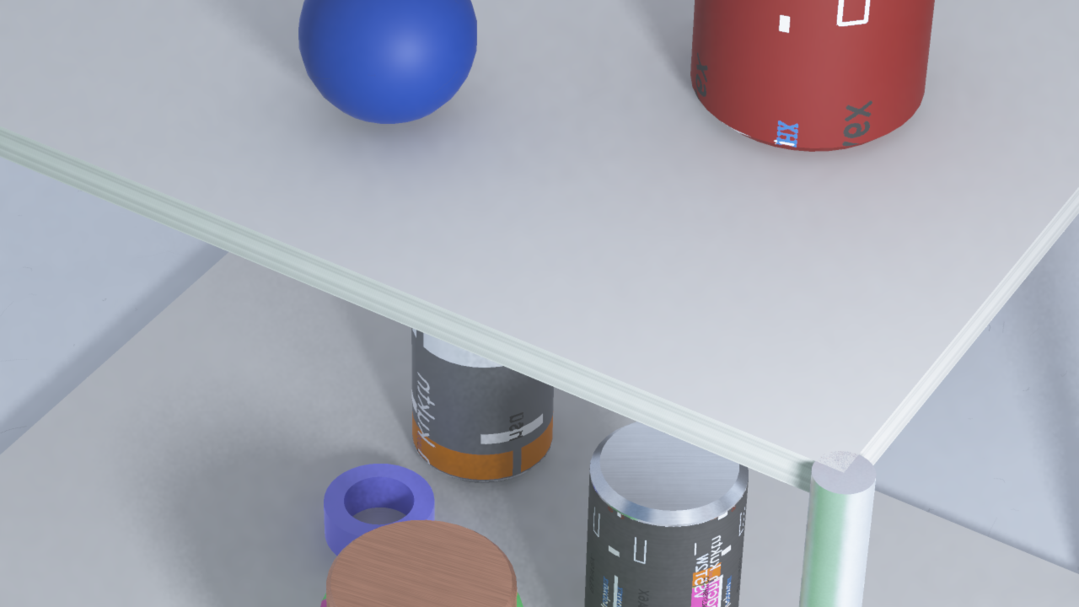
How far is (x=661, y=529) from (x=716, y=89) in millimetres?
209

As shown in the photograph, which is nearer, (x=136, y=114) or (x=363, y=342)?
(x=136, y=114)

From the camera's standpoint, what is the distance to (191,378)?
63.22 inches

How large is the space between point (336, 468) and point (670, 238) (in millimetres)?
396

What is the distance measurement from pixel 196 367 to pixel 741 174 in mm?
456

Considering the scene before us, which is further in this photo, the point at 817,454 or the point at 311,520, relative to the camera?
the point at 311,520

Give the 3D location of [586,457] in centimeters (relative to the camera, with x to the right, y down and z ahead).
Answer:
(2.2, 7.2, 156.7)

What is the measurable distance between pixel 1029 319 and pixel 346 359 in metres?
0.35

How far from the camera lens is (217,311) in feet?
5.40

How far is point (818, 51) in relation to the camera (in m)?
1.21

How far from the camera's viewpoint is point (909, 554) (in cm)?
152.0

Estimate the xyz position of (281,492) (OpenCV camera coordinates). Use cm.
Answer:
(-12.0, 8.8, 154.4)

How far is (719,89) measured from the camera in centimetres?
124.1

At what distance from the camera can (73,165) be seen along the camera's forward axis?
1.24m

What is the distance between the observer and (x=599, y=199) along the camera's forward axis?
1.22 metres

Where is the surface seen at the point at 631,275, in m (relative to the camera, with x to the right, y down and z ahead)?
(0.033, -0.010, 1.186)

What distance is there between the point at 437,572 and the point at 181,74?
9.18 inches

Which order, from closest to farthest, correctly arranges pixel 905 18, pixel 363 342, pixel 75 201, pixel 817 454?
pixel 817 454 → pixel 905 18 → pixel 363 342 → pixel 75 201

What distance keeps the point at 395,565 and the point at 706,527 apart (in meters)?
0.13

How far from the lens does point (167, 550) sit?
1.51 m

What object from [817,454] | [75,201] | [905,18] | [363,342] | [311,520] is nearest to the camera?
[817,454]

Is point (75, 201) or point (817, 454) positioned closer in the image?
point (817, 454)

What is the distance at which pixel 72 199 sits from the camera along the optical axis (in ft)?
5.70
